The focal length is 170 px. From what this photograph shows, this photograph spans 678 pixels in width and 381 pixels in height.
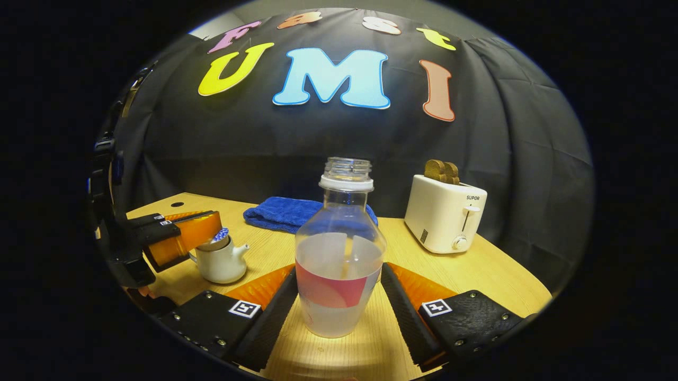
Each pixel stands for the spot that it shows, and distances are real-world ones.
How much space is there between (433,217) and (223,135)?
0.66 metres

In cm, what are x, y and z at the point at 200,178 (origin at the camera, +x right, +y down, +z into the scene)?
(-55.1, -7.3, 47.9)

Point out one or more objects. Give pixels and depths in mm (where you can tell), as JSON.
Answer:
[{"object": "wooden bench", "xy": [476, 275]}, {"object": "white toaster", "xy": [445, 214], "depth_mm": 271}, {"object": "folded blue towel", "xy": [284, 212], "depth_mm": 399}]

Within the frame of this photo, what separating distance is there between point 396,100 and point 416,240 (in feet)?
1.52

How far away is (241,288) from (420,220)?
37.7 cm

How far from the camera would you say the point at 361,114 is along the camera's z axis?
430mm

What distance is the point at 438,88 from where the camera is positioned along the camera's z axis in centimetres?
40.8

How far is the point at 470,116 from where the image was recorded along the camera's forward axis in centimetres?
43.1

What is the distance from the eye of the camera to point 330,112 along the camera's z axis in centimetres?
42.5

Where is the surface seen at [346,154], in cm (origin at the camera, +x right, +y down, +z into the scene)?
(1.6, -13.0, 46.5)

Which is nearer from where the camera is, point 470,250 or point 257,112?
point 470,250

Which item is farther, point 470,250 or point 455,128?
point 455,128

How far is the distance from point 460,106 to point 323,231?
2.290 feet

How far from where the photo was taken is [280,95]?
39.9 centimetres

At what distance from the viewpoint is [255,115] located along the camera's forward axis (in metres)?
0.41

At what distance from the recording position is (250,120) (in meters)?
0.42

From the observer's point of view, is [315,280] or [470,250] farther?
[470,250]

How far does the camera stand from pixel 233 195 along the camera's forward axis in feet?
1.65
